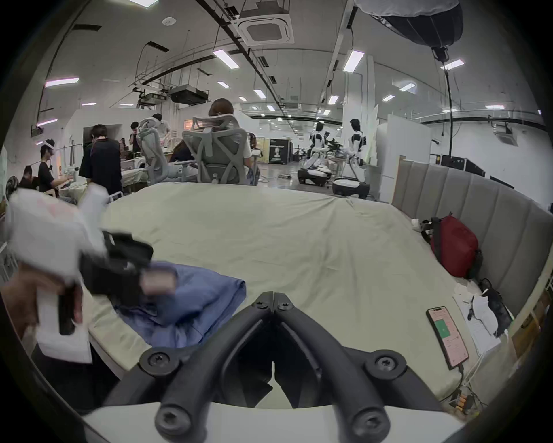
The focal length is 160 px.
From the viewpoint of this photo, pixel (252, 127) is 663 centimeters away.
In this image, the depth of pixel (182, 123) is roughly 585 centimeters.
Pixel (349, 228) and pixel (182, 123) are 832 centimeters apart.
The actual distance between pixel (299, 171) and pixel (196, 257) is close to 363 centimeters.
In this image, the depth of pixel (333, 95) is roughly 497 centimeters.
